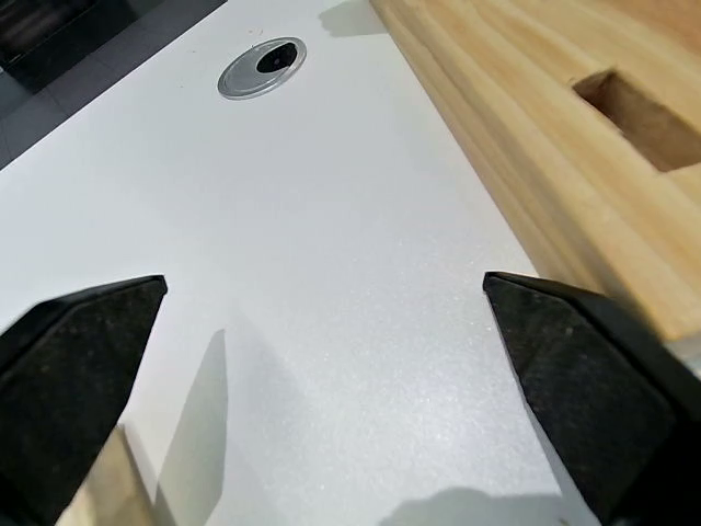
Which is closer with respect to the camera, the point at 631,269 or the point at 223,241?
the point at 631,269

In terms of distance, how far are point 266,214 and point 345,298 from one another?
0.07 m

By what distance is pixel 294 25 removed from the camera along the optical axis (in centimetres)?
25.5

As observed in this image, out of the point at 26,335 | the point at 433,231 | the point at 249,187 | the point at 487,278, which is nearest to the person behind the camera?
the point at 26,335

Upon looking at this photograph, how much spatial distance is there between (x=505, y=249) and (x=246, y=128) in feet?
0.55

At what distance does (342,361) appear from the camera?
0.11 m

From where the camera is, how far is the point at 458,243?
0.12m

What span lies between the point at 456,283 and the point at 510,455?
0.170ft

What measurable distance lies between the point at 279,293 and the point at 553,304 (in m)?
0.10

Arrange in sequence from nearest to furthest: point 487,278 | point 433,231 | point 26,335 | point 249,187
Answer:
point 26,335, point 487,278, point 433,231, point 249,187

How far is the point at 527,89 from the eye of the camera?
0.11 metres

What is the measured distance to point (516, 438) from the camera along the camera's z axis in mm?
87

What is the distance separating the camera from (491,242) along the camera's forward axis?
0.12 m

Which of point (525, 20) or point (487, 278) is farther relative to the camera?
point (525, 20)

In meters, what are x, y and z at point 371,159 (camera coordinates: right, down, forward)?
(0.011, -0.055, 0.155)

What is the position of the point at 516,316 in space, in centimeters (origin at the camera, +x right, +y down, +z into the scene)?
(4.0, 0.9, 7.8)

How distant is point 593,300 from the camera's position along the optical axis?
6.8 centimetres

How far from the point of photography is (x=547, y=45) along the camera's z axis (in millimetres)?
115

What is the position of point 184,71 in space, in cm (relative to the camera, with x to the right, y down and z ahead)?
(-13.2, -16.6, 26.8)

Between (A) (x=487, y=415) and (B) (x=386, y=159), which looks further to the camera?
(B) (x=386, y=159)

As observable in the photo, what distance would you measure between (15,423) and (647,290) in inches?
4.82

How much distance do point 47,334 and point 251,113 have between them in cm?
18.9

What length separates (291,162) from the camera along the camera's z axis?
172mm
